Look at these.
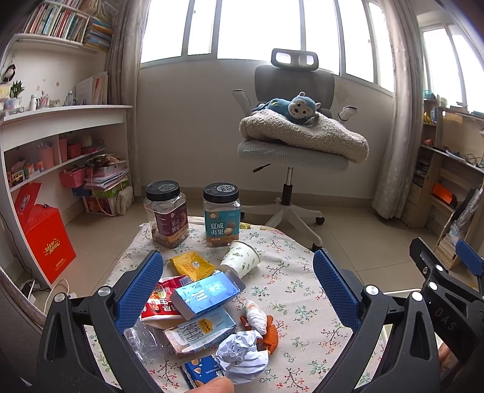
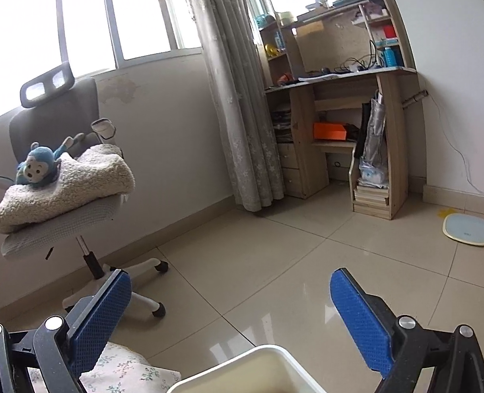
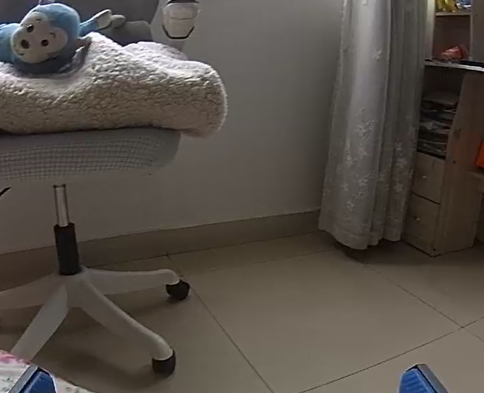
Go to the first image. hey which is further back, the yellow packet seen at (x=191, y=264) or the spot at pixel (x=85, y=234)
The spot at pixel (x=85, y=234).
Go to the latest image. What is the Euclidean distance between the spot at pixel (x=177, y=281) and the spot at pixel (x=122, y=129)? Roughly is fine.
23 inches.
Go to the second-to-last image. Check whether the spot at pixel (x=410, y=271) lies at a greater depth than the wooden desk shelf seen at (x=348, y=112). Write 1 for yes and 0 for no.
0
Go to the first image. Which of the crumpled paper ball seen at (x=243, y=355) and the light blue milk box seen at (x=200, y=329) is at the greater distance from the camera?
The light blue milk box.
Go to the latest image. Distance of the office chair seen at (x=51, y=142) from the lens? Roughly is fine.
24 inches.
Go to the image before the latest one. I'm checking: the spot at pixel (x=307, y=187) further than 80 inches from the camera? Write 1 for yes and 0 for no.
0
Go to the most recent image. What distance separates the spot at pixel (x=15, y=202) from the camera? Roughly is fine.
47 inches.
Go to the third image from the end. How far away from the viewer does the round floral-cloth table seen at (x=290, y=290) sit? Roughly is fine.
15 inches.
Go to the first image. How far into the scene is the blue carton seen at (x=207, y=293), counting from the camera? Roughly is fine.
11 inches.
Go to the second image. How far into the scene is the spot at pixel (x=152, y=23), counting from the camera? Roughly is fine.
47 inches.
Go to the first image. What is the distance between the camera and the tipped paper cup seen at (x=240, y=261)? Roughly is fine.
16 inches.
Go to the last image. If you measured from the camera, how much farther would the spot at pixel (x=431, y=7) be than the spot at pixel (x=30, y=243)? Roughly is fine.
14 inches.
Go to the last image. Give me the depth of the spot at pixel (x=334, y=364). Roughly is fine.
35 inches.
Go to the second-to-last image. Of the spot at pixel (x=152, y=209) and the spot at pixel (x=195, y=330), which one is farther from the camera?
The spot at pixel (x=152, y=209).
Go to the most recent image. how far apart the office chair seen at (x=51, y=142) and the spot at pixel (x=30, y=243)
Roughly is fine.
30 inches.
